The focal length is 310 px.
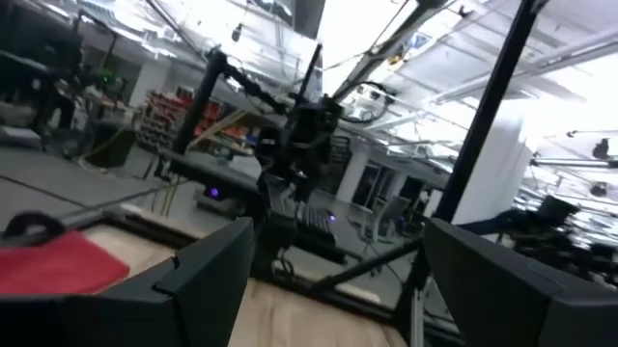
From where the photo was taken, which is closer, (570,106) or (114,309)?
(114,309)

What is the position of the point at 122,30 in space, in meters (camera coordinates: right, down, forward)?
(-2.551, -1.976, 4.163)

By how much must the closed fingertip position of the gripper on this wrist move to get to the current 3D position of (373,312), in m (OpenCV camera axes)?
(0.137, 0.307, 0.635)

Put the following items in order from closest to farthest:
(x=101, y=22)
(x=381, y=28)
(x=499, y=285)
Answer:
1. (x=499, y=285)
2. (x=381, y=28)
3. (x=101, y=22)

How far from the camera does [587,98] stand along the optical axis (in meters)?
3.56

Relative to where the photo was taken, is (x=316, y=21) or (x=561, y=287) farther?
(x=316, y=21)

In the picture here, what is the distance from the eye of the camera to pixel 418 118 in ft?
16.60

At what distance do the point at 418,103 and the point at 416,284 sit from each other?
477.3 cm

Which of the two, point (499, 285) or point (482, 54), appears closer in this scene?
point (499, 285)

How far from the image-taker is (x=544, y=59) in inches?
133.24

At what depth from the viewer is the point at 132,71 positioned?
4.25 m

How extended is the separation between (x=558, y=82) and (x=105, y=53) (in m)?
5.67

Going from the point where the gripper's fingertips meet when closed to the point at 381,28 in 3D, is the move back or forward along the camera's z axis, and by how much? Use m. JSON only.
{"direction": "forward", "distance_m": 3.191}

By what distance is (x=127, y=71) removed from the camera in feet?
13.89

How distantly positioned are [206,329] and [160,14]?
16.857 ft

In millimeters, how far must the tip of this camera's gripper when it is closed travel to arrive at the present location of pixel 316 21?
3818

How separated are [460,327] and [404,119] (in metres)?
5.24

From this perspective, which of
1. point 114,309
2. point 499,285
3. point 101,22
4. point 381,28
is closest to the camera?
point 114,309

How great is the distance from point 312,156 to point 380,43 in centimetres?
321.7

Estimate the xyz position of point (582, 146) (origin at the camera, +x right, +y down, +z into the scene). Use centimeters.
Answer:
(359.2, -40.9, 409.7)

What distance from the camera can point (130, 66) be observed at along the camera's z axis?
4.25m

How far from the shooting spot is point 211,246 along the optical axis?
8.0cm

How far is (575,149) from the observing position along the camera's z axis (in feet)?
13.66

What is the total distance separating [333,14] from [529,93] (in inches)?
106.67

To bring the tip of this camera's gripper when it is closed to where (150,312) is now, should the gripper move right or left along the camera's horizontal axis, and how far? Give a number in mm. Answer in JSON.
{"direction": "left", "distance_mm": 36}

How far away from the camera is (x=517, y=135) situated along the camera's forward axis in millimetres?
4001

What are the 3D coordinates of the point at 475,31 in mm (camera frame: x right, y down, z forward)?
(1874, -1667, 3541)
